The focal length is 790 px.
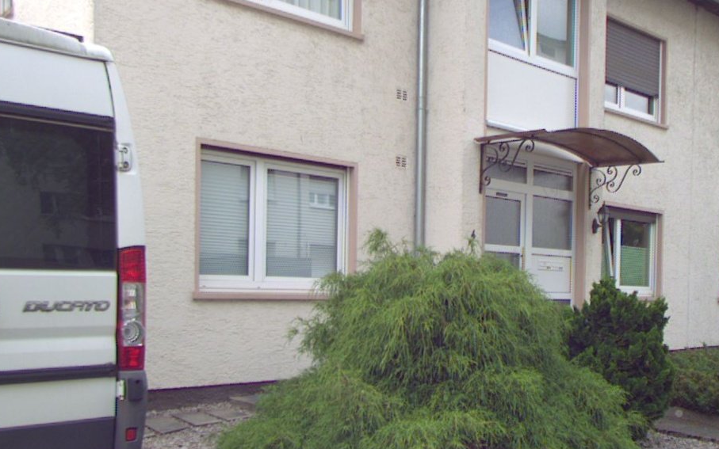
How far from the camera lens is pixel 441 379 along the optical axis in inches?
175

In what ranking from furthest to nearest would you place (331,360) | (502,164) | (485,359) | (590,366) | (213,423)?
(502,164), (213,423), (590,366), (485,359), (331,360)

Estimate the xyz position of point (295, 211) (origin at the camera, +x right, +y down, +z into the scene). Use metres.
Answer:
(-0.68, -0.12, 8.41)

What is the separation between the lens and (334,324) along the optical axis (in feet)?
16.7

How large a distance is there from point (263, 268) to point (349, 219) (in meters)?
1.21

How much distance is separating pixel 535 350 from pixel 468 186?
427 cm

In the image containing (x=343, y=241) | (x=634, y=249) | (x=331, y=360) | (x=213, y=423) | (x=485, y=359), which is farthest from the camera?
(x=634, y=249)

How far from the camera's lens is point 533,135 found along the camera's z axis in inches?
379

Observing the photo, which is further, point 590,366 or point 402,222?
point 402,222

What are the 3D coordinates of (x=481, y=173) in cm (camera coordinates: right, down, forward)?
(140, -56, 898)

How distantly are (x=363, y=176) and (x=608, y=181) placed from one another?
4837 mm

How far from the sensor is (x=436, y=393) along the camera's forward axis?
14.2 ft

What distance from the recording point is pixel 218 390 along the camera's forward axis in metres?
7.48

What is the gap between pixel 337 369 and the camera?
14.7 feet

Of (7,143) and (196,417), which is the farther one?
(196,417)

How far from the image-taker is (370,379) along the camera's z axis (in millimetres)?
4576

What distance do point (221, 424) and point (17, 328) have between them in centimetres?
310

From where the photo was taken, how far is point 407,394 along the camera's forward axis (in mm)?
4384

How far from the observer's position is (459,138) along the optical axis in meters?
8.94

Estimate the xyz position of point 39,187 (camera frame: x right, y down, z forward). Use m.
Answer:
(-1.47, -0.16, 3.69)

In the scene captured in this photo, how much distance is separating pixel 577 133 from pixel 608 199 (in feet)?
6.57

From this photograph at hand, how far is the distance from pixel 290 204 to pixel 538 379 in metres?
4.20

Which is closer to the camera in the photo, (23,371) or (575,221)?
(23,371)
